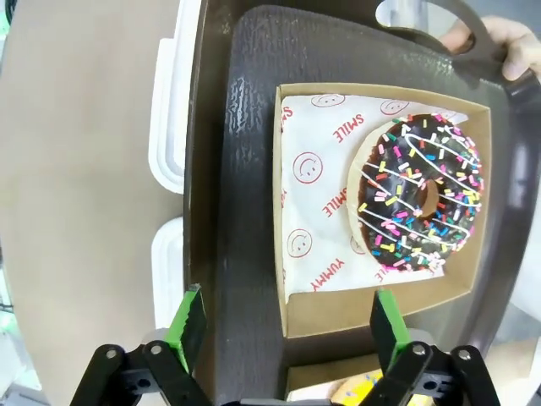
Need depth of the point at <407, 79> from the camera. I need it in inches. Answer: Roughly 7.6 inches
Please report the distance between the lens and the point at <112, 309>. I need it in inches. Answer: Roughly 15.5 inches
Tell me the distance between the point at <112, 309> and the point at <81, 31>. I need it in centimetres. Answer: Roughly 38.9 centimetres
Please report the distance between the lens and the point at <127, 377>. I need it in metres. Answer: Roughly 0.085 metres
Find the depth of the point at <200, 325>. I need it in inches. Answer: Roughly 5.0 inches
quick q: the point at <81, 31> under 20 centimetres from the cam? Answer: No
